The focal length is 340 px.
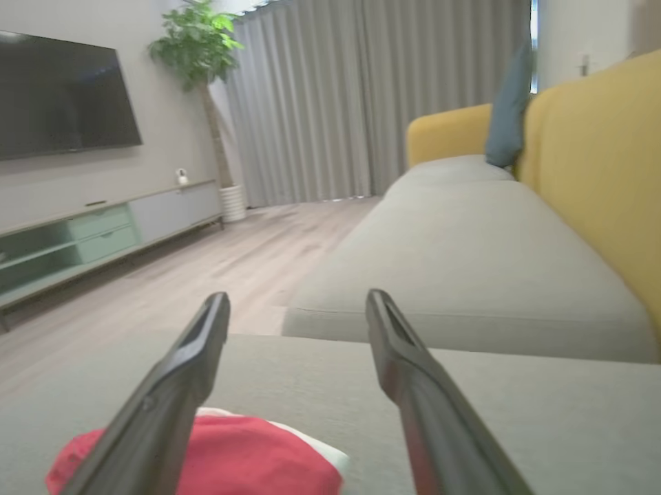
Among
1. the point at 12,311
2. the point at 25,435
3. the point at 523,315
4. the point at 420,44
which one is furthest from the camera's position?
the point at 420,44

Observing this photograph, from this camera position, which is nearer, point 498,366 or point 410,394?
point 410,394

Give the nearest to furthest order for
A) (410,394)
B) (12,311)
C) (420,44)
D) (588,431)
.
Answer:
(410,394) < (588,431) < (12,311) < (420,44)

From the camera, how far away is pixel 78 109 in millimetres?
2195

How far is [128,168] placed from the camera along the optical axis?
8.599ft

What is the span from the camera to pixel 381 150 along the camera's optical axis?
11.962ft

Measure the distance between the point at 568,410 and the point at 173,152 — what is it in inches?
134.69

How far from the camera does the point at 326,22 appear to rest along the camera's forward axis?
135.01 inches

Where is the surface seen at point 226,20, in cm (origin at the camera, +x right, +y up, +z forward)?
(-93.8, 205.7, 310.7)

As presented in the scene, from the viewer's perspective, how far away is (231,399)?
31.8 cm

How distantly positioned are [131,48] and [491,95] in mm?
3083

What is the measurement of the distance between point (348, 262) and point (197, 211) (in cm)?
250.3

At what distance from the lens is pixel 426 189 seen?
1418 mm

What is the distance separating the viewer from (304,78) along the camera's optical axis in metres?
3.647

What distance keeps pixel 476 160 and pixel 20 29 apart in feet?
9.445

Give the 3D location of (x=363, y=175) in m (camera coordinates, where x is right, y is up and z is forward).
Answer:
(0.337, 0.758, 3.734)

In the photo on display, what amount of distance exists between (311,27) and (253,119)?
3.605 ft

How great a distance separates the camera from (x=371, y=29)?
334.9 cm

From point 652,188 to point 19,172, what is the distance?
2749mm

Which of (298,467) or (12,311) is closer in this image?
(298,467)

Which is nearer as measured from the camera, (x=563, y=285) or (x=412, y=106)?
(x=563, y=285)

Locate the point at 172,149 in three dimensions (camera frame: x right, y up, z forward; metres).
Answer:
(-1.462, 0.912, 3.076)

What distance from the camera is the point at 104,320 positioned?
4.983ft
